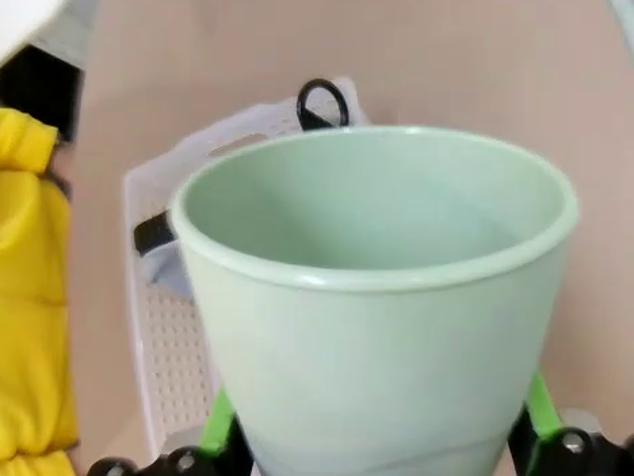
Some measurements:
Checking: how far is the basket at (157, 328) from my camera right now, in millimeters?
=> About 373 millimeters.
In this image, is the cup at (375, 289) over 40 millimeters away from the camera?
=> Yes.
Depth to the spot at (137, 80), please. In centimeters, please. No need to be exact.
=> About 53 centimeters.
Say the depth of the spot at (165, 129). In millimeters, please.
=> About 493 millimeters.
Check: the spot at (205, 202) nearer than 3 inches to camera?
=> No.
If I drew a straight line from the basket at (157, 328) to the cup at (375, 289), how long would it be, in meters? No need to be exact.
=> About 0.34 meters.
